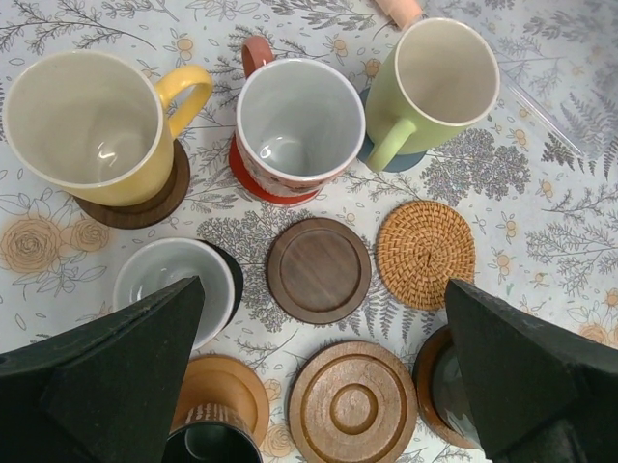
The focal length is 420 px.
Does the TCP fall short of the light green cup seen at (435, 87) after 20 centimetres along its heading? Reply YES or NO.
YES
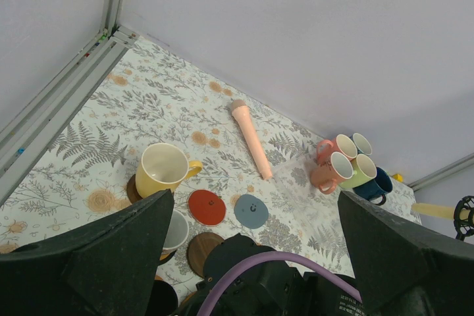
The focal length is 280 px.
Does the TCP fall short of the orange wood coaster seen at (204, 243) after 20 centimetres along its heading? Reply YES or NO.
NO
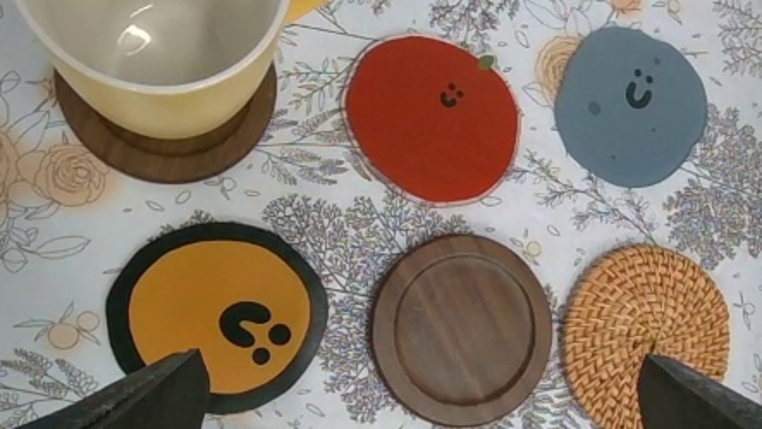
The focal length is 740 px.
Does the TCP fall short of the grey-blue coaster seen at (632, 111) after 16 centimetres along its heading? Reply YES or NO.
YES
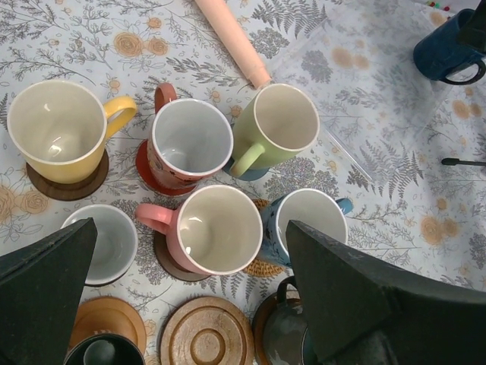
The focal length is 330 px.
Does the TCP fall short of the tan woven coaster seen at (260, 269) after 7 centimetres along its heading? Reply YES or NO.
YES
